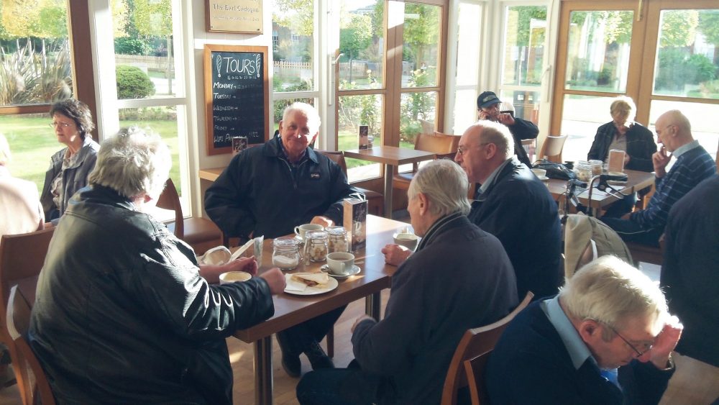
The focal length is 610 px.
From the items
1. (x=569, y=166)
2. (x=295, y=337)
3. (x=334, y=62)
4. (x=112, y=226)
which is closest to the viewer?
(x=112, y=226)

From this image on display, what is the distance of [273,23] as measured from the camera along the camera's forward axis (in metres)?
4.73

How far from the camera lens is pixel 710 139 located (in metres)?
5.70

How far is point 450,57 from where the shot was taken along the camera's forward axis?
21.0 ft

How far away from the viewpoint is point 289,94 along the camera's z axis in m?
4.94

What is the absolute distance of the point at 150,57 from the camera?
4.09 m

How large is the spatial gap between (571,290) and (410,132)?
4.92 m

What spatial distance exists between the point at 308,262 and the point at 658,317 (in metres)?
1.27

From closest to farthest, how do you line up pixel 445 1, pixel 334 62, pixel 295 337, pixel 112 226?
pixel 112 226, pixel 295 337, pixel 334 62, pixel 445 1

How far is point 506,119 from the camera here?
16.1 ft

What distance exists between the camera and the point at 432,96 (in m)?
6.45

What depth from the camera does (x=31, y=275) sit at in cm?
236

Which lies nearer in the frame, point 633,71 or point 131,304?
point 131,304

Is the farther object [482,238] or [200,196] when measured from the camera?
[200,196]

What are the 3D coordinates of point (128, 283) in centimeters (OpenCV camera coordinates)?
(-58, 20, 153)

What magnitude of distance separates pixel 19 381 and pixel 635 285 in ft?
5.86

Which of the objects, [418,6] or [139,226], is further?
[418,6]

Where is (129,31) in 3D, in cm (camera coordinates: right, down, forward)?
(-148, -110, 394)

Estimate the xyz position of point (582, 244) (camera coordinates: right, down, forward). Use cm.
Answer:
(83, 16, 229)

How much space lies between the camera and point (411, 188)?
1.88 meters

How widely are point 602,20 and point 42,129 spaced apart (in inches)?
204

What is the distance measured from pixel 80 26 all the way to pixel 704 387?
12.9ft

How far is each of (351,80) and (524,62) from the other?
2.33m
